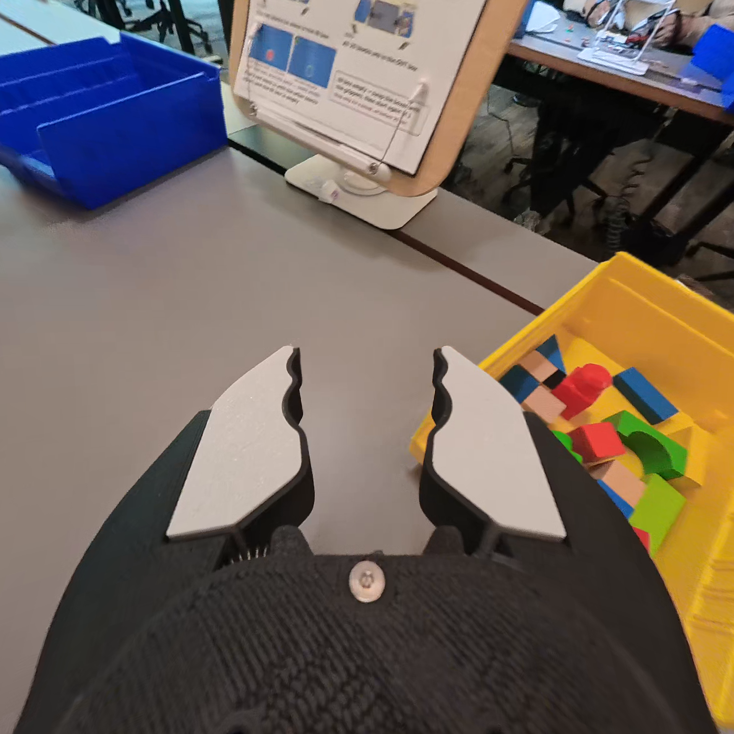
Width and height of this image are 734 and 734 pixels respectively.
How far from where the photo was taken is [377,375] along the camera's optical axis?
1.087 feet

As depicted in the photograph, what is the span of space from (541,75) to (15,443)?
70.46 inches

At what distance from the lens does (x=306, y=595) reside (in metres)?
0.05

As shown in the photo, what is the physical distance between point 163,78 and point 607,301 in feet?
2.52

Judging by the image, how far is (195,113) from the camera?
1.549ft

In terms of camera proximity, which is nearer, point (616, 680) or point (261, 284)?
point (616, 680)

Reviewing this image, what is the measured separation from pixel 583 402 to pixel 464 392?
0.26m

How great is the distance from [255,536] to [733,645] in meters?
0.28

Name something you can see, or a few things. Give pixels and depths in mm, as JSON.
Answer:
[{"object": "yellow box", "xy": [635, 302], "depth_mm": 327}, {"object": "blue box", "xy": [120, 132], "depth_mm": 399}, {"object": "light green block", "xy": [656, 513], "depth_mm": 263}, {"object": "green arch", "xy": [650, 449], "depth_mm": 292}, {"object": "rounded knob", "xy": [583, 382], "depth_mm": 285}, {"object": "red cube", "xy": [595, 440], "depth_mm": 276}]

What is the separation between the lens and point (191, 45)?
2.48 m

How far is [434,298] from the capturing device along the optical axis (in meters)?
0.40

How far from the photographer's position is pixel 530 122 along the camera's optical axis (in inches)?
104.83

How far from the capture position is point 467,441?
0.08 metres

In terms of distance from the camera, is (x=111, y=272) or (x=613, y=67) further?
(x=613, y=67)

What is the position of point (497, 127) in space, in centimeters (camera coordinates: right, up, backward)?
(108.3, 199.1, -255.6)

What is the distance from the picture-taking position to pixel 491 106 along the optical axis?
108.89 inches

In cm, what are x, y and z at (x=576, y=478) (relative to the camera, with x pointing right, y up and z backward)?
(4.8, -2.6, -7.1)

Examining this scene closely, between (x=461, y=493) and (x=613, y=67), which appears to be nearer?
(x=461, y=493)
